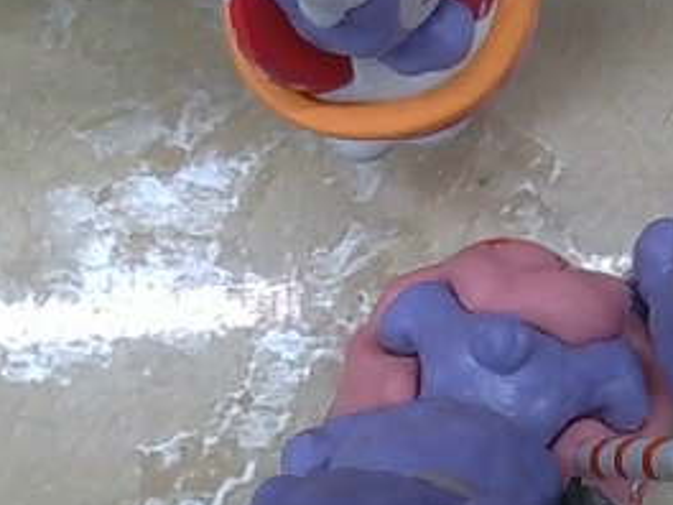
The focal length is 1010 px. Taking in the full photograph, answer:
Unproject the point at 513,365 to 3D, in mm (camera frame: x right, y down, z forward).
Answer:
(27, 17, 151)

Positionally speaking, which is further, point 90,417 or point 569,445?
point 90,417

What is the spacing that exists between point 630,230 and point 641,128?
0.019m

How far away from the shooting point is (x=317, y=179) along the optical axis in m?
0.197

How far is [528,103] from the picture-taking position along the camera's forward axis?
0.191 meters

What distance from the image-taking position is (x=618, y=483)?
0.484 ft

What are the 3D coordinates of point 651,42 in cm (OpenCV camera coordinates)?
(5.9, -3.9, 18.7)

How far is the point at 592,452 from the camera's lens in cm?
14.8

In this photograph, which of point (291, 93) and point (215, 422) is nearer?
point (291, 93)

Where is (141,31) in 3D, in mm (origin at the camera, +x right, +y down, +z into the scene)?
(-38, -43, 210)

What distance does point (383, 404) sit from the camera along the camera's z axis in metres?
0.163

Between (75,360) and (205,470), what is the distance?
34 millimetres

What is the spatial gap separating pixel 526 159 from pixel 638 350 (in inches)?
1.83

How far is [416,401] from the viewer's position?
147 mm

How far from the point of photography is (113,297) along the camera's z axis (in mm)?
202

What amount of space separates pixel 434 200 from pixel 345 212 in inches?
0.68

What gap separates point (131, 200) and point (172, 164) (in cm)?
1.1

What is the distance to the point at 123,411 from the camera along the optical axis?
0.197 metres

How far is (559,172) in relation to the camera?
187 mm

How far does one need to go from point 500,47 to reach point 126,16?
0.091 metres

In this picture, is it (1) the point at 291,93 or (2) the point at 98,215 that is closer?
(1) the point at 291,93
